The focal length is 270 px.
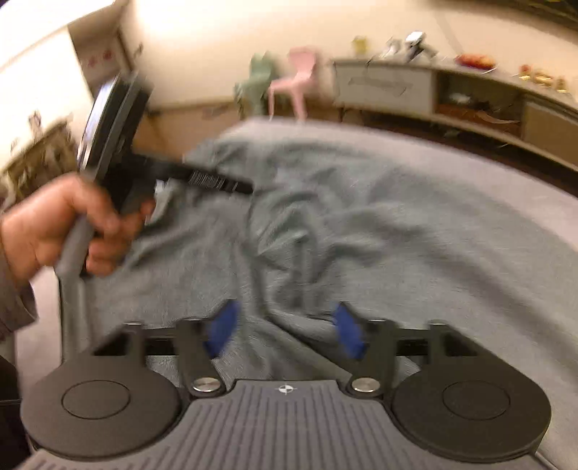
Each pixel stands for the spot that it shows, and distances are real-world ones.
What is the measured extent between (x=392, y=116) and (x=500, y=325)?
1637 mm

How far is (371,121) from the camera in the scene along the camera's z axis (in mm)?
1541

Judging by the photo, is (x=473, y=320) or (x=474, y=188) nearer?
(x=473, y=320)

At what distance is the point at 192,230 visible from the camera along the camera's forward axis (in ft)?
1.013

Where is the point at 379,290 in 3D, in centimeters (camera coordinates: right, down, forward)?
(8.0, 4.0, 22.4)

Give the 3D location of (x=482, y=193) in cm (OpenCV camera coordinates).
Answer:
(25.7, -6.8, 28.4)

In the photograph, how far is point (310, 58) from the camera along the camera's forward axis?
5.492 feet

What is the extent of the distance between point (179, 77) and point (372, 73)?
2704 millimetres

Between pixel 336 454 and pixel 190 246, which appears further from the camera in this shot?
pixel 190 246

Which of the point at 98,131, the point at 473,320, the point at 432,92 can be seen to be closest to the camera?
the point at 98,131

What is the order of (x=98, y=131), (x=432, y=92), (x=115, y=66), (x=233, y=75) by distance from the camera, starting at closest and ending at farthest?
(x=98, y=131) → (x=432, y=92) → (x=233, y=75) → (x=115, y=66)

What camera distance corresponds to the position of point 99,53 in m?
2.568

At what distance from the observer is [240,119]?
2.129m

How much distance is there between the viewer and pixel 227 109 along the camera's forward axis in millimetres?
2460

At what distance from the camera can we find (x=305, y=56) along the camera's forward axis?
5.497 feet

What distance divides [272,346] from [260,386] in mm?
139

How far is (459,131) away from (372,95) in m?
0.557

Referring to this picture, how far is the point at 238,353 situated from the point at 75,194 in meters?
0.183

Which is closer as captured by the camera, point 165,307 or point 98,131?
point 98,131

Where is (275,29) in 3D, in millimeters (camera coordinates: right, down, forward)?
(-103, -1711, 1617)

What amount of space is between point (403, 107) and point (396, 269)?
1.348 metres

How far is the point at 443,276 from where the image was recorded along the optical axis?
8.66 inches

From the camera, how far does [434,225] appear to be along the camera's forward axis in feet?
0.831
